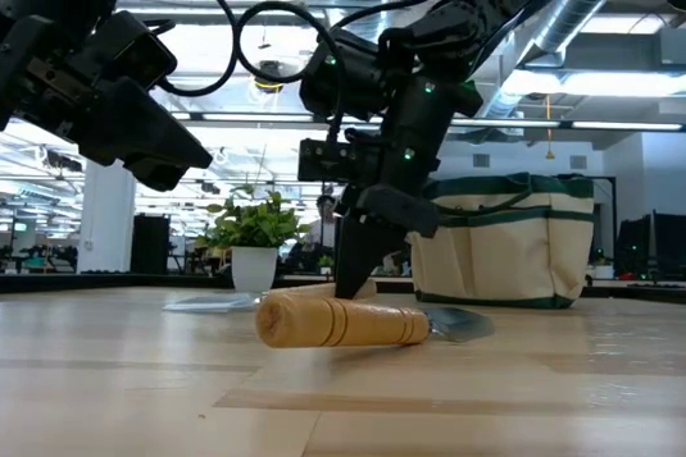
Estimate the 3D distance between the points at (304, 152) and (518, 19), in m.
0.239
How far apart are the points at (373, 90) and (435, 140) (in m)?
0.067
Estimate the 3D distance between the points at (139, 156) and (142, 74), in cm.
9.0
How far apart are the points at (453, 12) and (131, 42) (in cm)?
25.5
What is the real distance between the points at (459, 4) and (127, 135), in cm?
28.4
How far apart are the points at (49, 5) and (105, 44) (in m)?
0.059
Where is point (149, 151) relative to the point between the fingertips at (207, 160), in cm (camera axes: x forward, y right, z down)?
-1.1, -3.9, -0.5
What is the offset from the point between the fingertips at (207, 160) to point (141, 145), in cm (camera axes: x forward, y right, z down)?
-1.1, -4.4, -1.0
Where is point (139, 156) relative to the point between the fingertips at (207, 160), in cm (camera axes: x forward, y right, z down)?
-1.3, -4.5, -0.1
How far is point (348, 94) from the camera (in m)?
0.360
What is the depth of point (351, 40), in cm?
37.6
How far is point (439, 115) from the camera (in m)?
0.355
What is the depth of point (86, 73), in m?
0.313
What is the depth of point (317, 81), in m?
0.361
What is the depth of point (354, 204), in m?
0.280
